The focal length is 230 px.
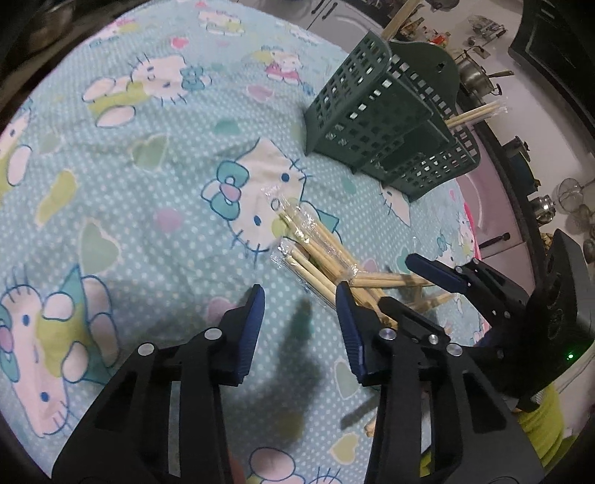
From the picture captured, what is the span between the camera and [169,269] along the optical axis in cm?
11.1

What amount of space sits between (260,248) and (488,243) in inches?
24.58

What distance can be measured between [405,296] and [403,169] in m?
0.137

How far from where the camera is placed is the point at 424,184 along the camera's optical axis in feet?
0.828

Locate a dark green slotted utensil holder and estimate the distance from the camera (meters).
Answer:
(386, 123), 0.170 meters

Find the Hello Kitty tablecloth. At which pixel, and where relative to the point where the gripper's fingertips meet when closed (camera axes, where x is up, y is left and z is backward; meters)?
(148, 208), offset (0.052, 0.087, 0.016)

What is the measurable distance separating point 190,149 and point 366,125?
14.3 centimetres

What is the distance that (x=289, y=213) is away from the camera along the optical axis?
166 mm

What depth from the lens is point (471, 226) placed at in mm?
410

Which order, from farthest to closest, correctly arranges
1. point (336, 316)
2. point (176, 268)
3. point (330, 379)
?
point (336, 316) → point (330, 379) → point (176, 268)

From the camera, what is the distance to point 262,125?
0.186m

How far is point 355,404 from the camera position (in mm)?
137

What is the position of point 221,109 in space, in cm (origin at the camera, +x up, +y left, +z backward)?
(10.9, 6.5, -16.7)

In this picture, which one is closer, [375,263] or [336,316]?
[336,316]

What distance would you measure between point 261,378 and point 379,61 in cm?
22.9

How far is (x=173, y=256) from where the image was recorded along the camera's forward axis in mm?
114

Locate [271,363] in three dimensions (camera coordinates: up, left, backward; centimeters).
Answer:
(-7.5, 1.5, -12.1)

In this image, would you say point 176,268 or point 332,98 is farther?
point 332,98

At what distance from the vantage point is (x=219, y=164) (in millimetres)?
149
